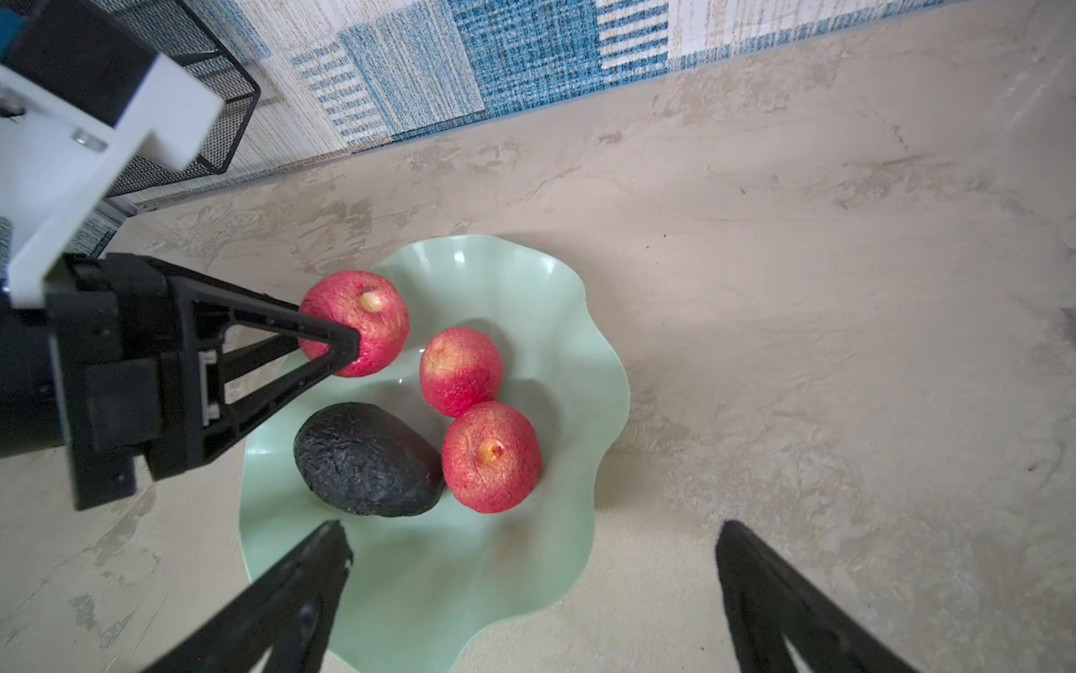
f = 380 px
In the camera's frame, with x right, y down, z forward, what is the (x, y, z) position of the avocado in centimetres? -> -9.1, 6.9, 21.0
